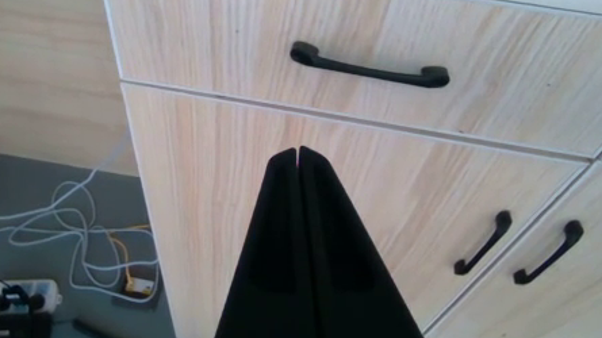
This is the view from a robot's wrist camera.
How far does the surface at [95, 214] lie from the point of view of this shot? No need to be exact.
120 centimeters
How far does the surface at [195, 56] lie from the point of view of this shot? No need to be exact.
37 centimeters
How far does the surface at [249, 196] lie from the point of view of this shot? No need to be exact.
51 centimeters
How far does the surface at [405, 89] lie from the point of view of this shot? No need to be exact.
37 centimeters
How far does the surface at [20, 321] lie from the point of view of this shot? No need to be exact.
97 centimeters
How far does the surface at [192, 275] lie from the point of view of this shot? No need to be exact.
68 centimeters
